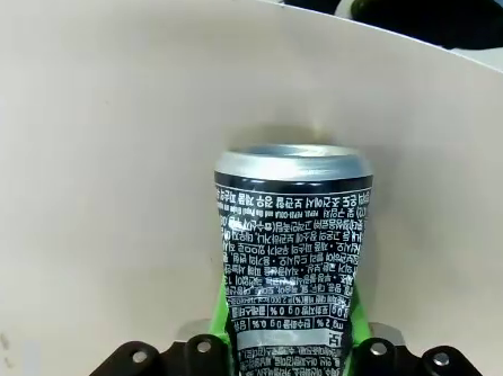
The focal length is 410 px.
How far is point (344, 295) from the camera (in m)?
0.118
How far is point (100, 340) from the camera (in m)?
0.172
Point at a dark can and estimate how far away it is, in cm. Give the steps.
Location: (293, 202)
Endpoints: (226, 291), (353, 291)
Size in the image = 353 - 226 = 127 px
Real size ≈ 3.8 cm
Depth = focal length * real size / size in the image = 410 * 3.8 / 127 = 12.3 cm
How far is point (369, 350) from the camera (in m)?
0.099
